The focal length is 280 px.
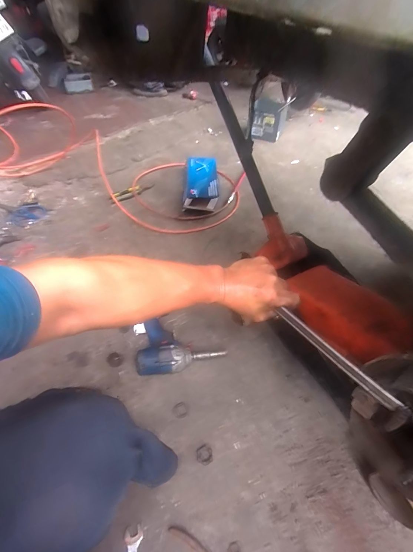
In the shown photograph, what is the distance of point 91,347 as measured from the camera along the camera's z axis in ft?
2.276

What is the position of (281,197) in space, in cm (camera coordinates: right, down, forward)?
(30.7, -32.1, 116.1)

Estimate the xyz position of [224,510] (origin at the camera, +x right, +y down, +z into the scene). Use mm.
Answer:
(31, 411, 497)

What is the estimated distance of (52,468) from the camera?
18.0 centimetres

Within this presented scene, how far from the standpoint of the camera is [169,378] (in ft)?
2.129

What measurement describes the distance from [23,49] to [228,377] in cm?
205.9

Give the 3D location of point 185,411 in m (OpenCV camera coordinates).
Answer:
(-0.045, 0.289, 0.604)

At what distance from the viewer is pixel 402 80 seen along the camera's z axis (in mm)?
250

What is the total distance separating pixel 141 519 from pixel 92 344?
367mm

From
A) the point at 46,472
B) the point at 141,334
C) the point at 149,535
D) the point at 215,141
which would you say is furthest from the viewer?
the point at 215,141

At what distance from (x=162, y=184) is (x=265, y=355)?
2.756 ft

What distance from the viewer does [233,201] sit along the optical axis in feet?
3.676

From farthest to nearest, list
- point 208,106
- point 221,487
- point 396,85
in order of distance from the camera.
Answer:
1. point 208,106
2. point 221,487
3. point 396,85

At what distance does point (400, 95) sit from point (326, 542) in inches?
25.28

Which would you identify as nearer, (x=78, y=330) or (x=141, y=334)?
(x=78, y=330)

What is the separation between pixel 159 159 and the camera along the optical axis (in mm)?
1410

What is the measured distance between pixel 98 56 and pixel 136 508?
2.441 feet

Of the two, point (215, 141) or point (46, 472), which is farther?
point (215, 141)

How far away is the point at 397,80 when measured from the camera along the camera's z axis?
0.252 meters

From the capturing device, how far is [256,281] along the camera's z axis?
372 mm

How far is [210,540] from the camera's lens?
1.543 feet

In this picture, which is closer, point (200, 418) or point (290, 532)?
point (290, 532)

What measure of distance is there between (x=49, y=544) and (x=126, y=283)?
0.626 feet
